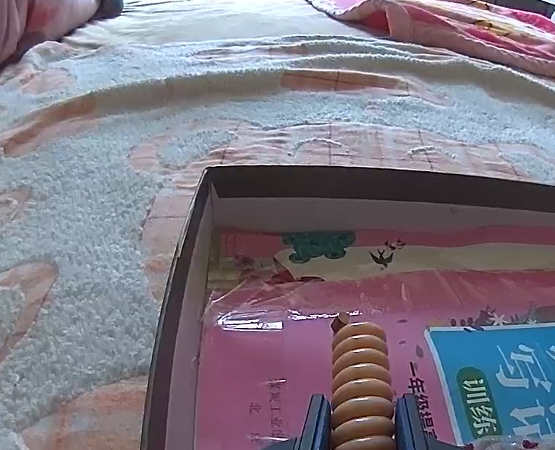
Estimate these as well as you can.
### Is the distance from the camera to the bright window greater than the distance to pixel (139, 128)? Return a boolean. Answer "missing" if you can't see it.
missing

### In terms of distance to the camera, which is greater: pixel (480, 250) or pixel (294, 66)?
Probably pixel (294, 66).

### please estimate depth for the dark shallow box seen at (187, 277)
Answer in millimeters. Answer "missing" if you can't see it.
167 millimeters or so.

### Any idea how far pixel (3, 270) is from pixel (284, 101) (millimeters)?
They're about 278 millimeters apart.

### Compute the depth of the orange ribbed hair clip in camera coordinates. Answer in millimeters. Answer "missing" if you can't see it.
Roughly 105 millimeters.

